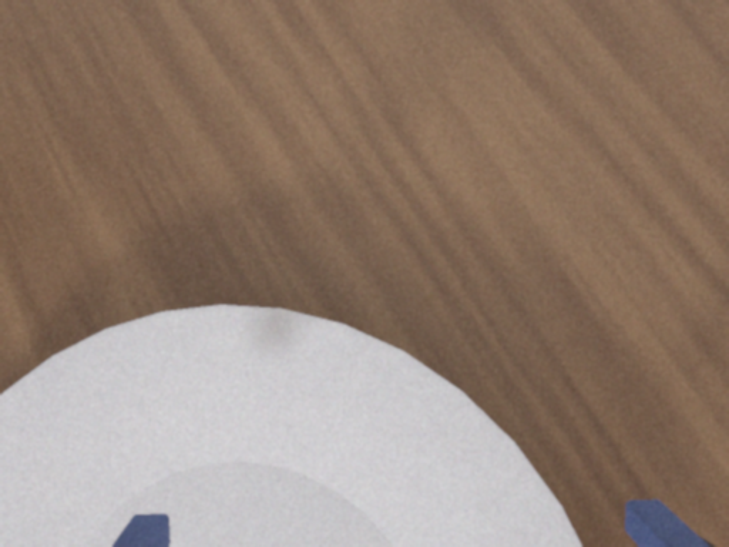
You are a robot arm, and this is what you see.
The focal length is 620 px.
What's the z-distance of point x=664, y=168 from the camera?
Answer: Approximately 18.2 centimetres.
What's the z-distance of point x=705, y=63 from the camera?
Answer: Approximately 18.6 centimetres.
What's the z-distance of point x=355, y=89 from the camera?
Answer: Approximately 20.4 centimetres.
Before approaching point x=705, y=63, how far must I move horizontally and vertically to be lined up?
Answer: 9.5 centimetres right, then 11.6 centimetres up.
To get my fingers lined up with point x=664, y=168, which way and how far do I move sideways?
Answer: 8.1 centimetres right.
What is the lateral distance, with direction, from the gripper tips to point x=355, y=89?
Answer: 0.9 centimetres left.
Identify whether the end effector should move up or down in the wrist image to point at point x=355, y=89.
Answer: Up.
